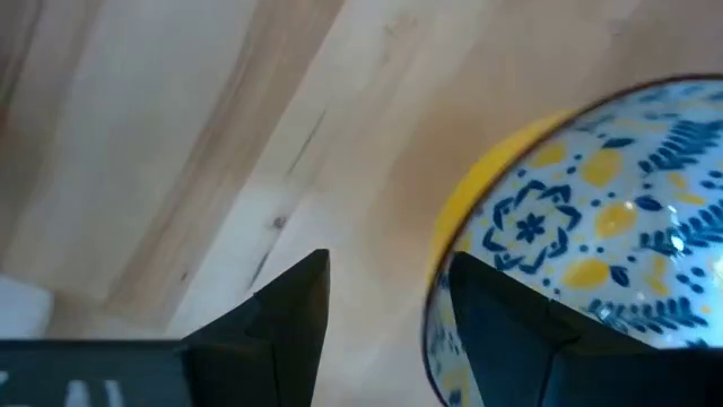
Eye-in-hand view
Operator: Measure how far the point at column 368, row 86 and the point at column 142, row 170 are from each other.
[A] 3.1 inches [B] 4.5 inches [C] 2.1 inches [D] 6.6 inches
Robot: [A]
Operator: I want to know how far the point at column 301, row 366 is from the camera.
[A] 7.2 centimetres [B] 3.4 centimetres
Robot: [A]
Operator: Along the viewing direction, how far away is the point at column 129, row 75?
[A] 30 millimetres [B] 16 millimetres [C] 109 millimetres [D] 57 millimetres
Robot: [C]
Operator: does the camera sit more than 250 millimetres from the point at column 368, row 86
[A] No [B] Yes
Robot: [A]
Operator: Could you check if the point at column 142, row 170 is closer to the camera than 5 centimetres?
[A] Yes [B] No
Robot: [B]
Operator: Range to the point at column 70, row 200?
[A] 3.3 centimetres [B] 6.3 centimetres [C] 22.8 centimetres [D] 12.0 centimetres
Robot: [D]
